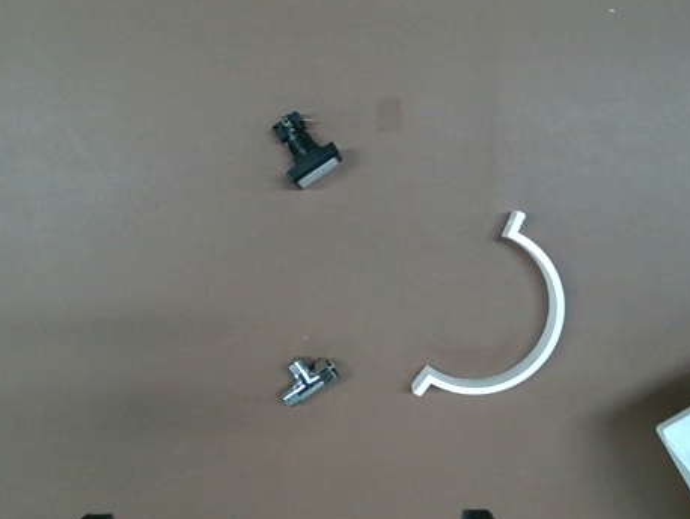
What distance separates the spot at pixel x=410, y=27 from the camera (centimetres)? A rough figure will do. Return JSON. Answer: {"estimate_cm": 55}
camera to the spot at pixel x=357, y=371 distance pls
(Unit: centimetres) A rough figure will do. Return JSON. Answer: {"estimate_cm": 57}
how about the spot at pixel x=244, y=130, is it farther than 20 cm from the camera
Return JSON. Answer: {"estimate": true}
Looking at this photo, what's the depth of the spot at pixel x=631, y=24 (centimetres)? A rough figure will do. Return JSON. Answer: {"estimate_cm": 54}
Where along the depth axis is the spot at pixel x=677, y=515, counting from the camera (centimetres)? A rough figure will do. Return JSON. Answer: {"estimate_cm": 57}
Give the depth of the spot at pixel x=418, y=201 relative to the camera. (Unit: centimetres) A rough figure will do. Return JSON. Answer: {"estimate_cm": 56}
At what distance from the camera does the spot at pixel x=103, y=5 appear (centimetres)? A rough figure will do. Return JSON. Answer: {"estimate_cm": 56}
